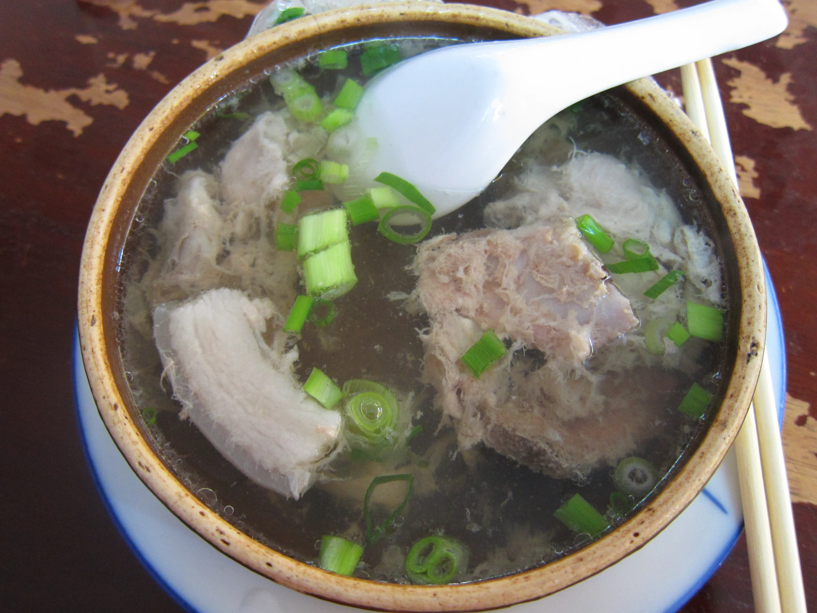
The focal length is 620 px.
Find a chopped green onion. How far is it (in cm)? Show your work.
Location: (367, 512)
Opposite edges: (368, 542), (399, 475)
Span in pixels = √((399 - 368)² + (542 - 475)²) = 74 px
True span ≈ 1.6 cm
Depth = focal length × true span / span in pixels = 620 × 1.6 / 74 = 13.4 cm
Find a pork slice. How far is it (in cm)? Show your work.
Location: (525, 288)
Opposite edges: (416, 259), (636, 319)
Span in pixels = √((636 - 416)² + (319 - 259)²) = 228 px
True span ≈ 5.3 cm
Depth = focal length × true span / span in pixels = 620 × 5.3 / 228 = 14.4 cm
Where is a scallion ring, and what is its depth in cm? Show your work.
Location: (405, 221)
Opposite edges: (377, 227), (430, 221)
Span in pixels = √((430 - 377)² + (227 - 221)²) = 53 px
True span ≈ 1.4 cm
Depth = focal length × true span / span in pixels = 620 × 1.4 / 53 = 16.4 cm
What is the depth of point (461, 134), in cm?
15.2
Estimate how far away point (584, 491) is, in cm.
13.6
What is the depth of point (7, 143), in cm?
19.7
